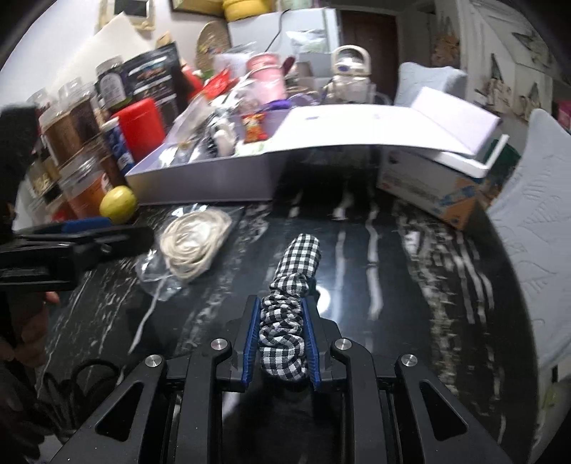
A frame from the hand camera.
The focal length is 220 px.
**What's the depth to the spot at pixel column 288, row 430? (Unit: cm)**
9.5

**How much farther into the scene does the spot at pixel column 367, row 217 lie than the spot at pixel column 298, row 401? (Unit: cm)**
10.5

**What's the z-distance of the spot at pixel column 251, row 111 from the camera? (Unit: cm)**
38.2

**Give me the depth of the spot at pixel column 140, row 231. (Unit: cm)**
11.4

**Estimate the distance between the camera and the spot at pixel column 179, row 255. (Unit: cm)**
18.4

